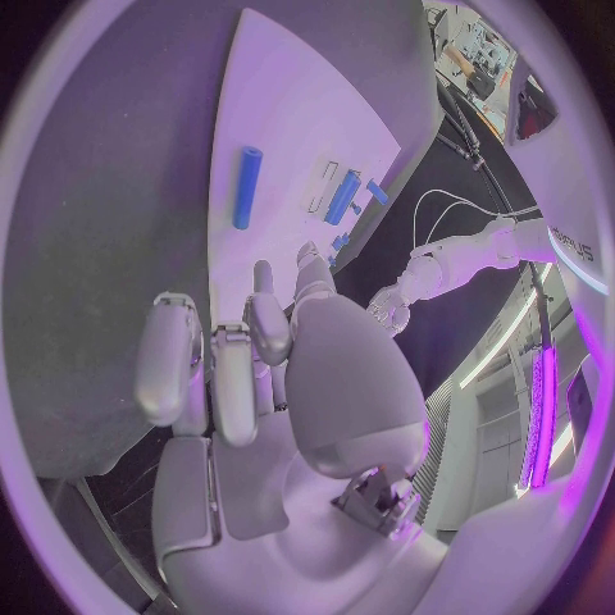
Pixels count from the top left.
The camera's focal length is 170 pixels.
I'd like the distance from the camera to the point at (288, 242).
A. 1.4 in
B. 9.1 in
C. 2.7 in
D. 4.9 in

B

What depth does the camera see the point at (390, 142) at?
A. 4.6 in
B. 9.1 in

B

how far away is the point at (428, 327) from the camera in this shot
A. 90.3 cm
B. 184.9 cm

A

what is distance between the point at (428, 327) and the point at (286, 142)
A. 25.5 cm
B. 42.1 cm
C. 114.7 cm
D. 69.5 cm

C

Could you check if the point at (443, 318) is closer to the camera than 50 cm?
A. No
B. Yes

A

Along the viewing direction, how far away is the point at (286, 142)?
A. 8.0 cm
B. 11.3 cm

B

